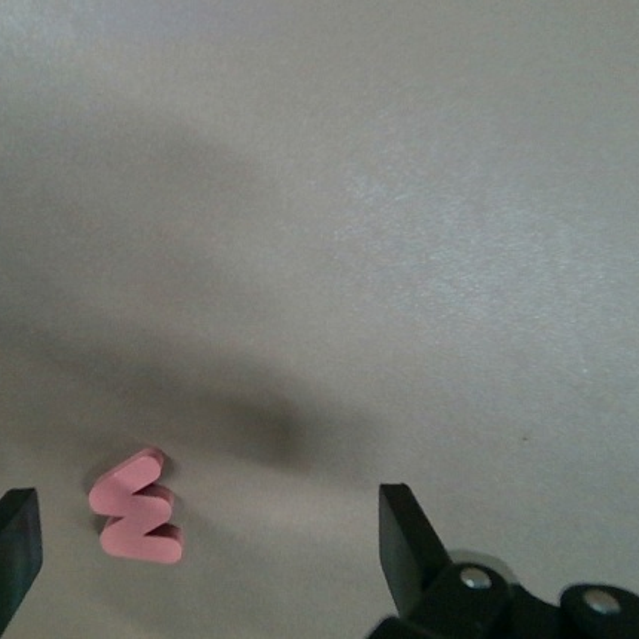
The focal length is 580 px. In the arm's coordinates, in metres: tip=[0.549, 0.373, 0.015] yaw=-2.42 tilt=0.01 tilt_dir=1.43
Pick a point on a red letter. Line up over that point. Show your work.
Red letter: pixel (138, 510)
Where the gripper would land: (214, 464)
Offset right in the image: about -0.023 m
Offset up in the image: about -0.011 m
Image right, in the arm's axes = (cos(yaw), sin(yaw)) = (cos(-2.42), sin(-2.42)) = (-0.751, -0.661)
Image up, in the arm's axes = (-sin(yaw), cos(yaw)) = (0.661, -0.751)
Move = offset right * image right + offset up * image up = -0.023 * (-0.751, -0.661) + (-0.011) * (0.661, -0.751) = (0.010, 0.023) m
Goal = tip + move = (0.549, 0.373) + (0.010, 0.023) = (0.559, 0.396) m
Distance to move = sqrt(0.010^2 + 0.023^2) = 0.025 m
Lined up to begin with (within 0.02 m)? 0.025 >= 0.02, so no
